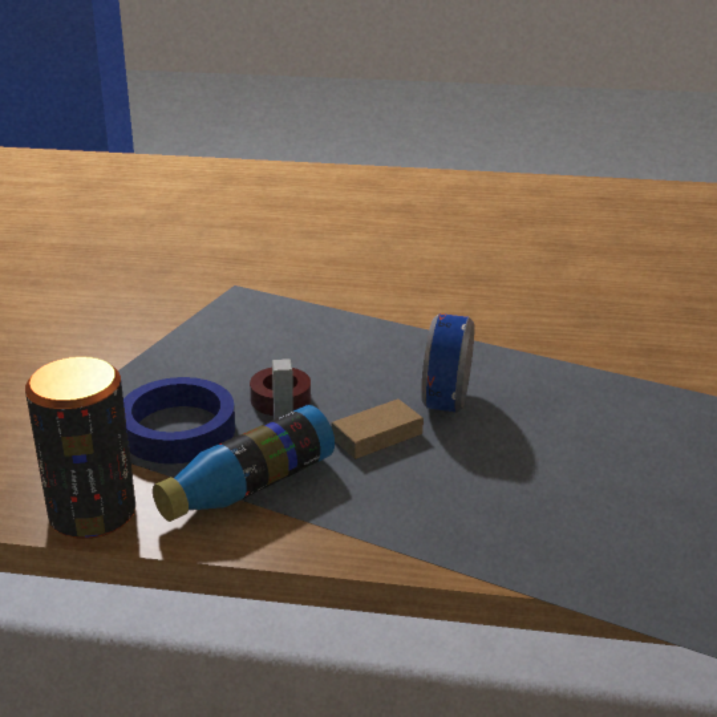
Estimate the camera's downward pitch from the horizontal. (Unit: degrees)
30
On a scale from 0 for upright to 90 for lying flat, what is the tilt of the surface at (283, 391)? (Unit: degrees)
0
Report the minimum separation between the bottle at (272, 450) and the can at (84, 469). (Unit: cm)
1.6
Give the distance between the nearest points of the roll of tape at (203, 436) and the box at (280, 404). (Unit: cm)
3.4
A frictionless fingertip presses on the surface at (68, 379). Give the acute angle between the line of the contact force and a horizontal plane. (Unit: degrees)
90
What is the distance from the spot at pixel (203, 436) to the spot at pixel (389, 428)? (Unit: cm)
15.5
